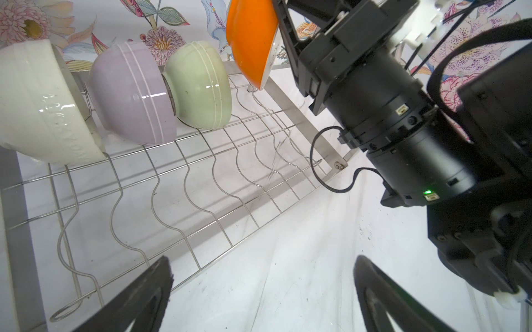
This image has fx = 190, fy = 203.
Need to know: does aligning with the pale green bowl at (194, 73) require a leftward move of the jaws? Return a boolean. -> True
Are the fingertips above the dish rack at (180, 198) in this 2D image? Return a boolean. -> False.
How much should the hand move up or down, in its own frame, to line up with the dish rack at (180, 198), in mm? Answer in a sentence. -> For the arm to point straight at the dish rack at (180, 198), its up/down shift in the gripper's frame is 74 mm down.
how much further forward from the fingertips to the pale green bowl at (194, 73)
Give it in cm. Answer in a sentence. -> Along the tool axis, the pale green bowl at (194, 73) sits beyond the tool tip by 18.2 cm.
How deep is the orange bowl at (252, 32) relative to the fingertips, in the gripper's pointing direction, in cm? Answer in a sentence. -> Along the gripper's pointing direction, the orange bowl at (252, 32) lies ahead of the fingertips by 15.5 cm.
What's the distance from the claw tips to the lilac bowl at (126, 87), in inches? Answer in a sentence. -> The distance from the fingertips to the lilac bowl at (126, 87) is 7.8 in.
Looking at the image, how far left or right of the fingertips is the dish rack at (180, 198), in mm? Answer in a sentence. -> The side offset from the fingertips to the dish rack at (180, 198) works out to 114 mm left.
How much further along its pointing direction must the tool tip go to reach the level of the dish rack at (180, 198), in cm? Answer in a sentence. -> Along the gripper's pointing direction, the dish rack at (180, 198) lies ahead of the fingertips by 15.3 cm.
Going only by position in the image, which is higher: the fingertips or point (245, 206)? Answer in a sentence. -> In the image, point (245, 206) appears higher than the fingertips.
